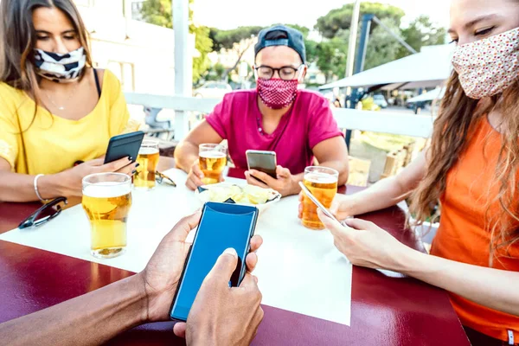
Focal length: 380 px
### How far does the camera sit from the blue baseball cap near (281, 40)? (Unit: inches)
approximately 47.7 inches

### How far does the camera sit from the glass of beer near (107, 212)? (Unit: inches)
approximately 25.6 inches

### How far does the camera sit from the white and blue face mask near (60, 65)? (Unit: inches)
approximately 41.0 inches

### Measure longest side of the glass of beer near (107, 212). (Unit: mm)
approximately 148 millimetres

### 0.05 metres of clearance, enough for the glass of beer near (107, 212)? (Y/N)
N

